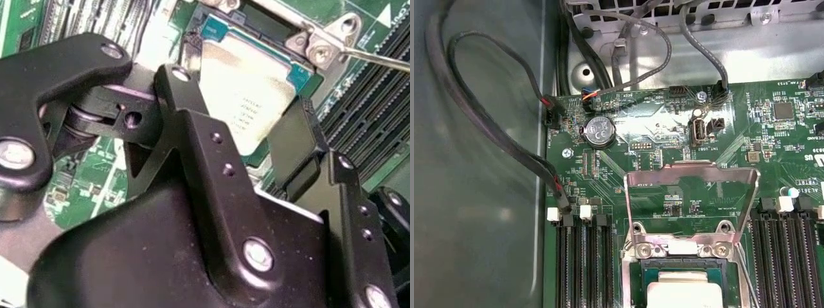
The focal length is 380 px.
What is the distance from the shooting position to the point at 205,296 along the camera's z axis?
2.65 inches

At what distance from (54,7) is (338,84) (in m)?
0.111

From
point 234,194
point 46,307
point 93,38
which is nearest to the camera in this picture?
point 46,307

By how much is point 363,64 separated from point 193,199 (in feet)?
0.327

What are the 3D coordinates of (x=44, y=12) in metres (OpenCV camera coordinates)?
(-0.059, -0.052, 0.140)

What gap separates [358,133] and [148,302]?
4.98 inches

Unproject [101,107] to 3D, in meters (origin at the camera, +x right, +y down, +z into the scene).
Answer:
(-0.031, -0.014, 0.115)

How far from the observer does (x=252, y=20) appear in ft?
0.455

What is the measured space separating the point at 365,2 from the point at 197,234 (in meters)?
0.109

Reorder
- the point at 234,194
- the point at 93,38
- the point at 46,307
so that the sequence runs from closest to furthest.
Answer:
1. the point at 46,307
2. the point at 234,194
3. the point at 93,38

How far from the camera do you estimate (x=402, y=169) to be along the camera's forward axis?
0.535 ft

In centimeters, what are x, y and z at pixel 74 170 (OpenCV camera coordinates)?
(-6.2, 0.8, 17.8)

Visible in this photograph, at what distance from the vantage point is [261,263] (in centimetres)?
7.1

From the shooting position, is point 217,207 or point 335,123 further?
point 335,123

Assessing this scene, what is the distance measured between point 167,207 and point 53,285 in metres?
0.028

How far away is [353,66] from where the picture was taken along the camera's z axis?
146mm

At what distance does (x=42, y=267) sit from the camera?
0.207 feet

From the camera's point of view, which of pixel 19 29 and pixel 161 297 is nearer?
pixel 161 297

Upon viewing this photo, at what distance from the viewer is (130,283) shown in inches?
2.45

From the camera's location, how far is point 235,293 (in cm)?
6.8

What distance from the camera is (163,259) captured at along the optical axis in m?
0.069

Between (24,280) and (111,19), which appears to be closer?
(24,280)

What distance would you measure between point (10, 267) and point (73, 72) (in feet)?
0.172
